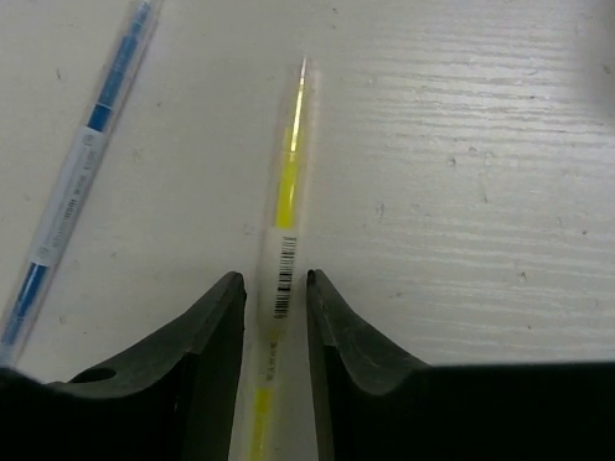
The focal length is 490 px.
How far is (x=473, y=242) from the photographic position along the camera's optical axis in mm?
143

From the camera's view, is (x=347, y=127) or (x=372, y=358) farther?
(x=347, y=127)

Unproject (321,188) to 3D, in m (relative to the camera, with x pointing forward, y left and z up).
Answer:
(0.149, -0.004, 0.013)

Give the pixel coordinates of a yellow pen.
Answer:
[288,184]

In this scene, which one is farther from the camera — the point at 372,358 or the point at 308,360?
the point at 308,360

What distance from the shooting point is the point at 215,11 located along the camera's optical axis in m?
0.15

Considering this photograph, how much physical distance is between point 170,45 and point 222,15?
2.0cm

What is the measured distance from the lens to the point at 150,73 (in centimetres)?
15.7

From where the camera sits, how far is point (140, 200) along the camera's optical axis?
158 millimetres

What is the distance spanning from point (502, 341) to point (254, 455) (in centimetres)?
8.2

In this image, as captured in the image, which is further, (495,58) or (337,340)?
(495,58)

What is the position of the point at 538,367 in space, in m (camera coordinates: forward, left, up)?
(0.035, -0.016, -0.010)

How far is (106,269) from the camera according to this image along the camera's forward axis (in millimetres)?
160

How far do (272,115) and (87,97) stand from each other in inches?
2.53

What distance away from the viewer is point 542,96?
0.458 feet

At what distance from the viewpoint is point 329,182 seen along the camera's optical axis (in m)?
0.15

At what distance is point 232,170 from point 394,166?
0.164 ft

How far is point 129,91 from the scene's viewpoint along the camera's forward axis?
0.519 ft
